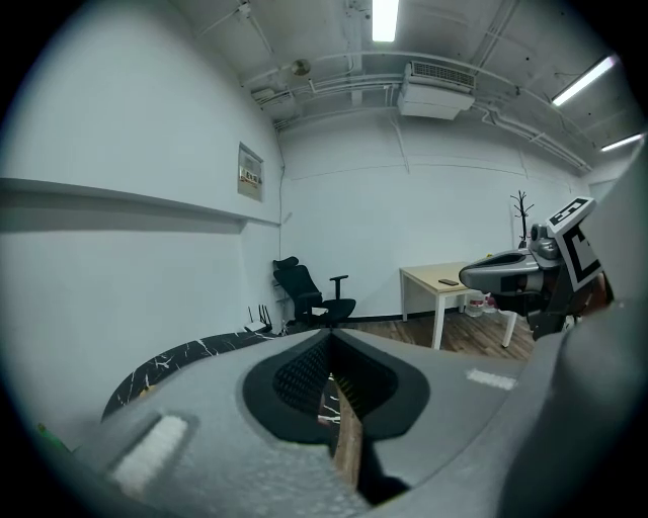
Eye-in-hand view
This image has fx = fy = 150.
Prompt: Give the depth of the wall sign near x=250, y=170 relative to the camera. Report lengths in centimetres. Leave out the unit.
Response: 140.1

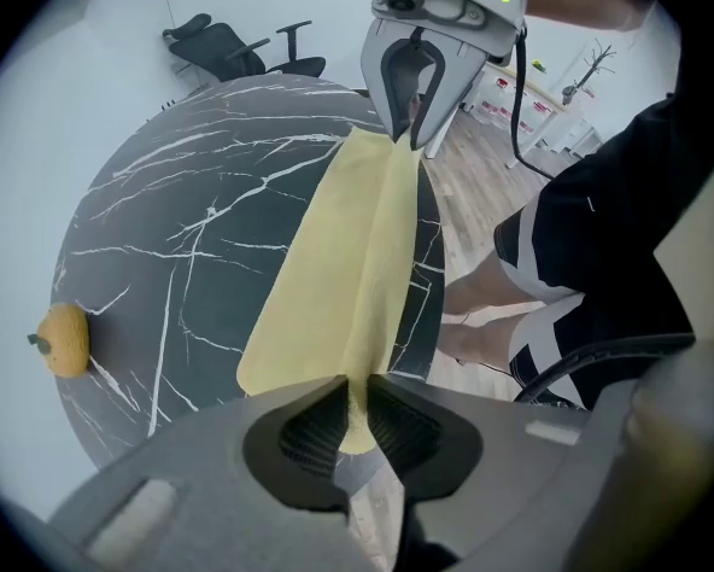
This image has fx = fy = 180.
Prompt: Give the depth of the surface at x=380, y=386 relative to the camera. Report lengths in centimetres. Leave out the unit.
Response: 9.1

